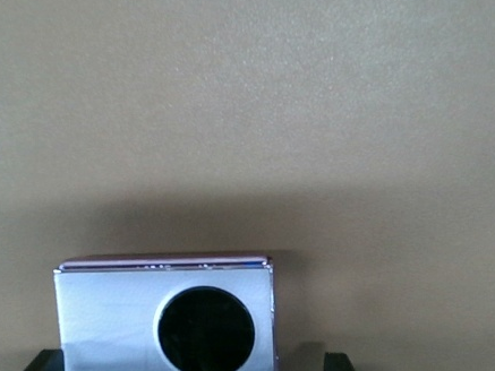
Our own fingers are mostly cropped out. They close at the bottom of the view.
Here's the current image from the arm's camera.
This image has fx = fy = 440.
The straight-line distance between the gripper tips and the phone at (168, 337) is 27 mm.
